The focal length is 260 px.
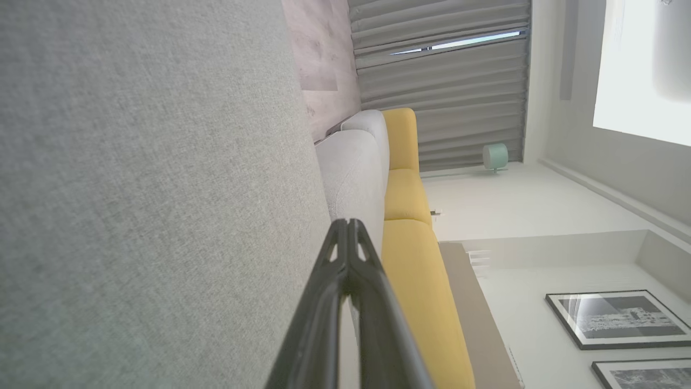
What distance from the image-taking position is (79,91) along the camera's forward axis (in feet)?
0.315

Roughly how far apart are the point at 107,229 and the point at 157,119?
58mm

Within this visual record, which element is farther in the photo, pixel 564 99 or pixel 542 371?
pixel 564 99

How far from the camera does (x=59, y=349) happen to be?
8.6cm

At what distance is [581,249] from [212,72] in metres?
2.486

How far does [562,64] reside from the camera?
283.2cm

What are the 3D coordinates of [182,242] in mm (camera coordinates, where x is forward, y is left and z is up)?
(136, 85, -19)

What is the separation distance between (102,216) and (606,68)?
342.5 centimetres

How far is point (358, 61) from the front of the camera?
3306 millimetres

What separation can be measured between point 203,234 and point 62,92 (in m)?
0.086

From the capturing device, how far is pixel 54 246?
0.287 ft

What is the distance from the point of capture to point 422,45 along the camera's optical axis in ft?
10.283

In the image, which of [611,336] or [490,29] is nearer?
[611,336]

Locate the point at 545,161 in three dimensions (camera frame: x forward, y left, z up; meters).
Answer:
(3.245, -2.513, 0.557)

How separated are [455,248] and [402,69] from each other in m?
2.432

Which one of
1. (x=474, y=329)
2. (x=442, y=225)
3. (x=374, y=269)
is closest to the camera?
(x=374, y=269)

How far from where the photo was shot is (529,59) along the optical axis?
2.963 m

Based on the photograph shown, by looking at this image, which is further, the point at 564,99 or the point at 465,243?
the point at 564,99

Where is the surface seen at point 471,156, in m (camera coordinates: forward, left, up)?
(3.549, -1.707, 0.666)

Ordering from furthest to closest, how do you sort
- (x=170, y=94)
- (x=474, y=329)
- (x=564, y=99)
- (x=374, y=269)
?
(x=564, y=99)
(x=474, y=329)
(x=170, y=94)
(x=374, y=269)

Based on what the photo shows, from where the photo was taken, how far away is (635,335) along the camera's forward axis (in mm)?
1303

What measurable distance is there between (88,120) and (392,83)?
366.8cm

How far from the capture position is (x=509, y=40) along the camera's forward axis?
9.745 ft
